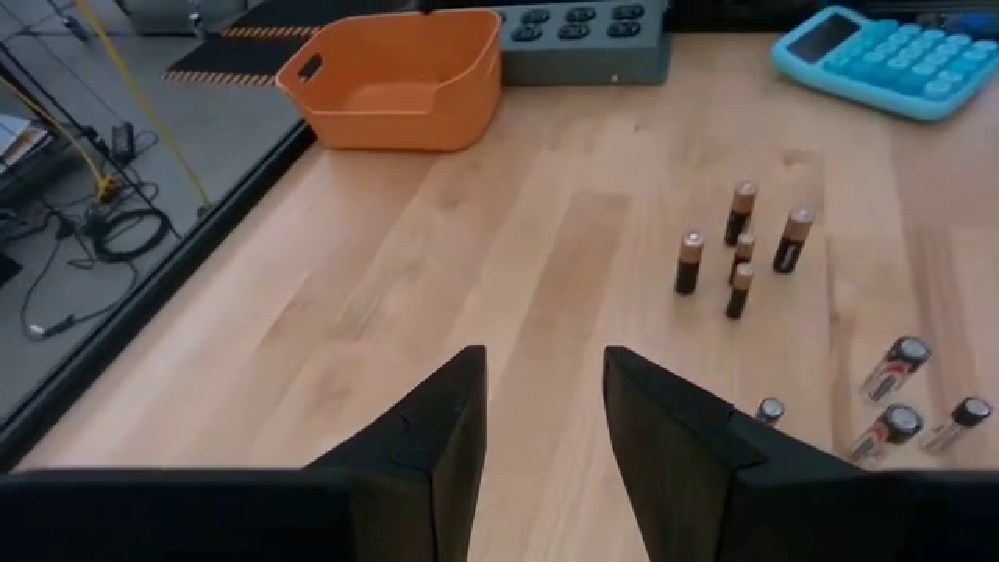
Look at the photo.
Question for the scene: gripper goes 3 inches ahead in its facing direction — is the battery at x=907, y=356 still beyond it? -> yes
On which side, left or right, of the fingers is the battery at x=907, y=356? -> right
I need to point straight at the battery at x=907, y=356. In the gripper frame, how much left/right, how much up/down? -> right: 7.2 inches; down: 2.3 inches
